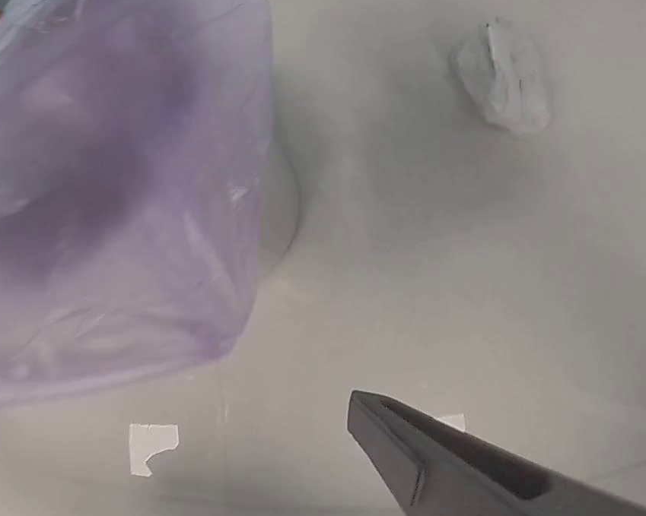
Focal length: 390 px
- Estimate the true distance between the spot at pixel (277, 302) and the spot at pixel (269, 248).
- ~5.3 cm.
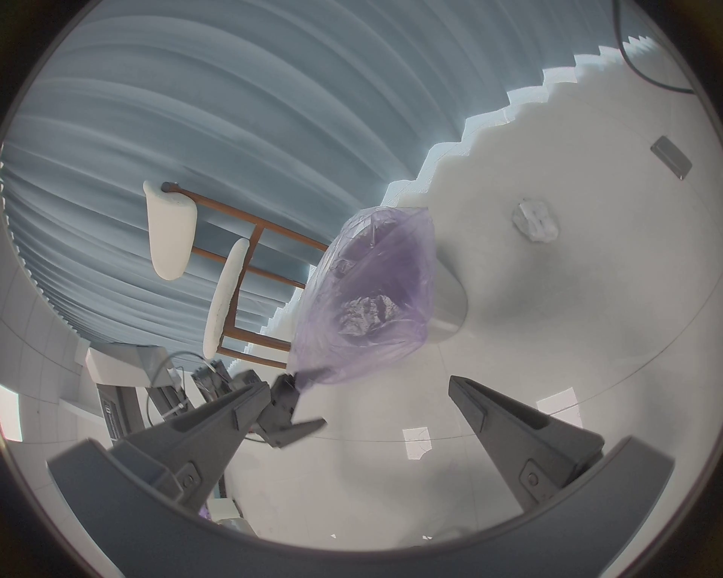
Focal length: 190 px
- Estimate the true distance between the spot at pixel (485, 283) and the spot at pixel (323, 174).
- ~56.4 cm.
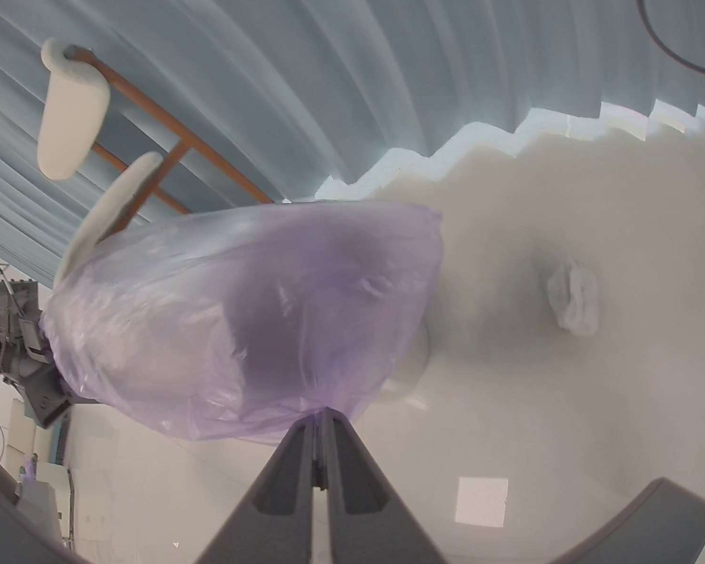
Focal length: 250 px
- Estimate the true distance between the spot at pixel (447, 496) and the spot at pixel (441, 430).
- ~9.2 cm.
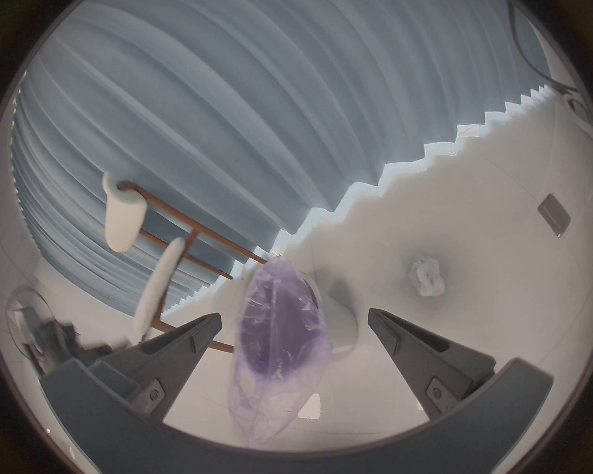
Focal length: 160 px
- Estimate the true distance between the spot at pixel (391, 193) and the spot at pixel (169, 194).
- ~87.4 cm.
